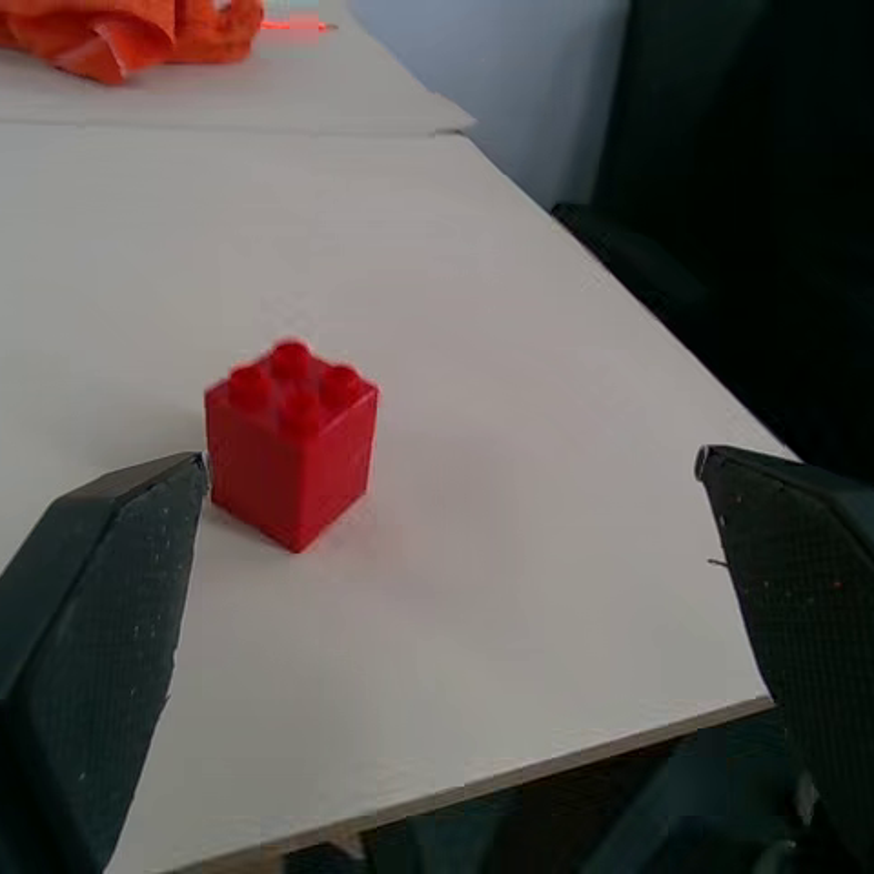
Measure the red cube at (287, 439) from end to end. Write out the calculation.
Physical size ≈ 4.8 cm
Edges: (239, 517), (334, 364)
Size in the image = √((334 - 239)² + (517 - 364)²) = 180 px
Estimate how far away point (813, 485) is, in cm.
7.7
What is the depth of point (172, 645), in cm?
8.8
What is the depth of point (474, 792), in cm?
14.8
